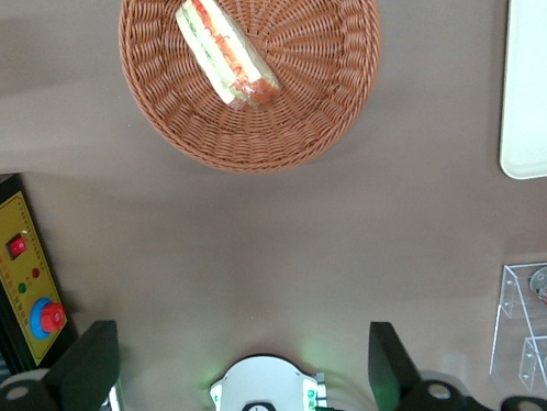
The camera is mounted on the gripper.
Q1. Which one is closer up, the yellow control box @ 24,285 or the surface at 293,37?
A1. The surface at 293,37 is the nearer one.

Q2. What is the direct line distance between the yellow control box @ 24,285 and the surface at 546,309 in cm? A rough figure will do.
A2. Close to 79 centimetres.

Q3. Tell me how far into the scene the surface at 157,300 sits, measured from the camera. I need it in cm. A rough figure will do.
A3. I'd estimate 69 centimetres.

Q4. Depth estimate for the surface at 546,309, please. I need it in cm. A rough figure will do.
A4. Maybe 68 centimetres.

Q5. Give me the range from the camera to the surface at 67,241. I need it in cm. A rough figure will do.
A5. Around 65 centimetres.

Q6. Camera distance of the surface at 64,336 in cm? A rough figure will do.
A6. Estimated at 69 centimetres.

